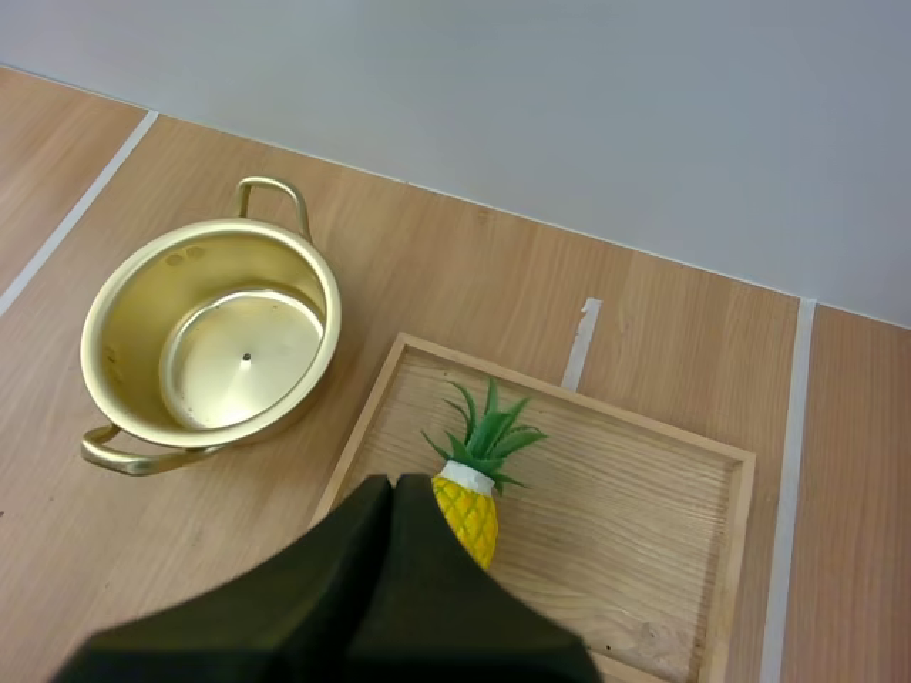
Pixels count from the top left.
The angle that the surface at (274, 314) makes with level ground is 1 deg.
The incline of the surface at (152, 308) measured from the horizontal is 81 deg.
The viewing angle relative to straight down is 25 deg.
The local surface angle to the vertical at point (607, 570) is 90 deg.
